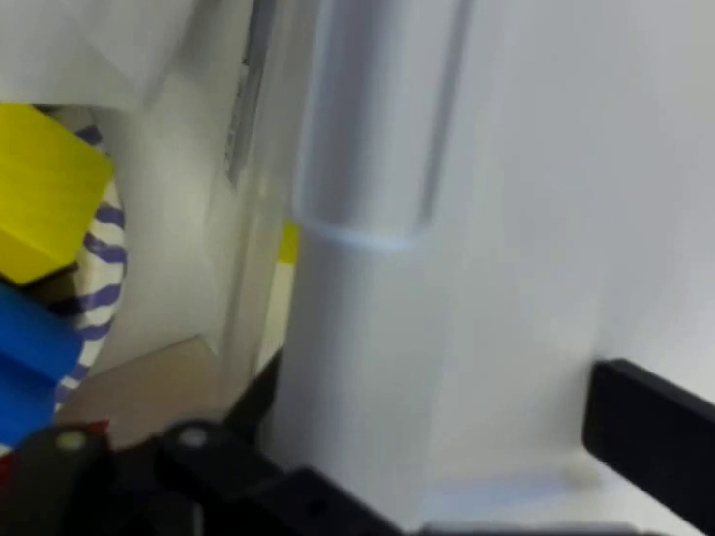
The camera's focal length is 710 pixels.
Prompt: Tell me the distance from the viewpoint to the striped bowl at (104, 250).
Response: The striped bowl at (104, 250) is at a depth of 0.195 meters.

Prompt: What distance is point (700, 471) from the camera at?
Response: As far as I can tell, point (700, 471) is 0.136 meters from the camera.

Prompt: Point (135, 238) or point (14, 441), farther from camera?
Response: As for point (135, 238) and point (14, 441), the farther away is point (135, 238).

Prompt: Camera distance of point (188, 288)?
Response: The camera depth at point (188, 288) is 0.246 meters.

